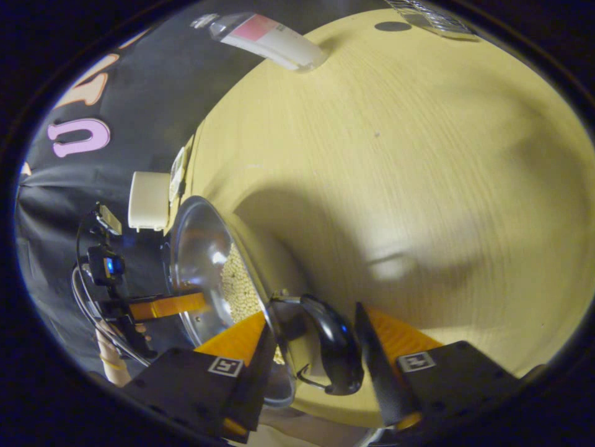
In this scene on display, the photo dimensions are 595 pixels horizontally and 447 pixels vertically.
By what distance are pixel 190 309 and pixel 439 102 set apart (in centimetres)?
41.4

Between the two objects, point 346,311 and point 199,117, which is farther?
point 199,117

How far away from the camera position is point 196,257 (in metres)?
0.27

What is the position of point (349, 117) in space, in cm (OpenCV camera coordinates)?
(4.4, -10.8, 15.0)

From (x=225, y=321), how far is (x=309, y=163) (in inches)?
11.16

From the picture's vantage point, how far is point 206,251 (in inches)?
10.58

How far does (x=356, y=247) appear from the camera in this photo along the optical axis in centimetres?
14.6

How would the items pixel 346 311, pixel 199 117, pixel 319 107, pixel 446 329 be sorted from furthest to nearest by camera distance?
pixel 199 117 > pixel 319 107 > pixel 346 311 > pixel 446 329

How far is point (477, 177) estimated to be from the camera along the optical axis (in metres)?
0.08

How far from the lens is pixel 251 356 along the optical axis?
0.07 m

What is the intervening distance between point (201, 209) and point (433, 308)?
0.815ft

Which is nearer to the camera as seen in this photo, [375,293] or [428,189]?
[428,189]

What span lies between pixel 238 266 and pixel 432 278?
0.22 m

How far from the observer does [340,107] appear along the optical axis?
15.6cm

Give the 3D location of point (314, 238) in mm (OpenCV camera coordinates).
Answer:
(15, 15, 174)

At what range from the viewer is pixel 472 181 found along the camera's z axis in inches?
3.38

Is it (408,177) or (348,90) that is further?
(348,90)

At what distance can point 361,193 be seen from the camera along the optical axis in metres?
0.14

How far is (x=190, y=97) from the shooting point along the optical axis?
0.34 m

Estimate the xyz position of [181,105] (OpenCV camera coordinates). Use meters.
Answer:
(-0.306, -0.342, 0.358)

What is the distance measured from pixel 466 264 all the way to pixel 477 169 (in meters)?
0.07

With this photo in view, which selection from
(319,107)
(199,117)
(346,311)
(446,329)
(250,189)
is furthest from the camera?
(199,117)

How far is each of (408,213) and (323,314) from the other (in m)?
0.09
